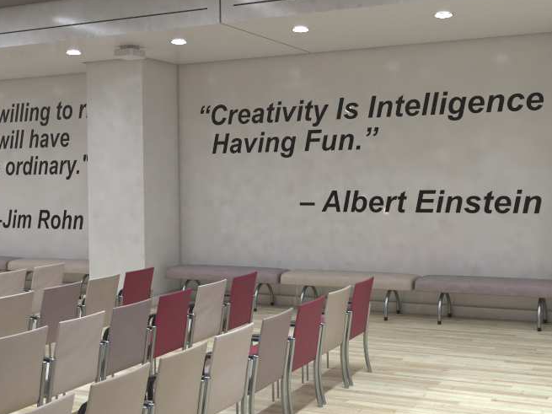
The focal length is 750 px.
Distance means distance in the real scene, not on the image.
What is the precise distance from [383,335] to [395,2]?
12.1 feet

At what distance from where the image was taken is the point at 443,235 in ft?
31.2

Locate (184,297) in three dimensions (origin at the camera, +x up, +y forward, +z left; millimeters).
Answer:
(-754, 6399, 759)

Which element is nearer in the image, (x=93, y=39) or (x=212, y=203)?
(x=93, y=39)

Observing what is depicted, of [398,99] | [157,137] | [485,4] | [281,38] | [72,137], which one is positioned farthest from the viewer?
[72,137]

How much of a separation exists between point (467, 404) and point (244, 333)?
219 centimetres

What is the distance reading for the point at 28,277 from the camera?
12.9 meters

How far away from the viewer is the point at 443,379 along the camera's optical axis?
21.8 ft

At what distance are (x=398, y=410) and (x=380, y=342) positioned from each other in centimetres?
229

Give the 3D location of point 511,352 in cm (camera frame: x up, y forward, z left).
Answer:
(-147, 753, -240)

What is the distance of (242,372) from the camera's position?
16.1 feet

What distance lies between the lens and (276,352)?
5.26 metres

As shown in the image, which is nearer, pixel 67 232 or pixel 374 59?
pixel 374 59

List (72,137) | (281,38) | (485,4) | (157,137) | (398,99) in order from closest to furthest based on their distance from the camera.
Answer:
(485,4) < (281,38) < (398,99) < (157,137) < (72,137)

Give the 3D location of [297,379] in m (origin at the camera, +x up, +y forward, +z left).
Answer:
(-1.54, 6.82, -0.20)

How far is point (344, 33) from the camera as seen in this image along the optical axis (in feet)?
28.7

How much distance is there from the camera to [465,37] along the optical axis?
29.7 ft

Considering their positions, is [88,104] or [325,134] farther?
[88,104]

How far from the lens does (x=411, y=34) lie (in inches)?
347

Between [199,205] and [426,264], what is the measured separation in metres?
3.55

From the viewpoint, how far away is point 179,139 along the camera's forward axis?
11325 millimetres

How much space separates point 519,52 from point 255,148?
3889 millimetres

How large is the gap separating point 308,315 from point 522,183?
449cm
